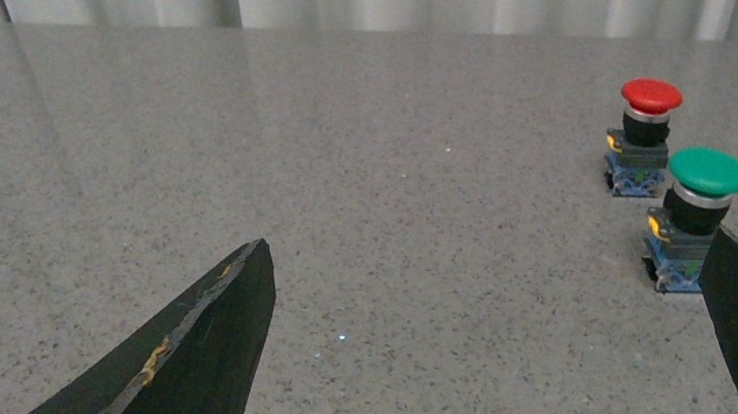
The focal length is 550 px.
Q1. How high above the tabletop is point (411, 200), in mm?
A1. 0 mm

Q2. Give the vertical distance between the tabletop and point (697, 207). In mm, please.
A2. 58 mm

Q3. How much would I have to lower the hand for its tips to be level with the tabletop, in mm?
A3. 153 mm

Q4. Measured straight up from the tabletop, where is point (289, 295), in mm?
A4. 0 mm

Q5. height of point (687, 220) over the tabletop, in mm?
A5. 47 mm

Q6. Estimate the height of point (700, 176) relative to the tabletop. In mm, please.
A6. 73 mm

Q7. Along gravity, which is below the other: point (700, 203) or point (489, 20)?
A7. point (489, 20)

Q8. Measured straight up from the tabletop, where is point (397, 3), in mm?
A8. 39 mm

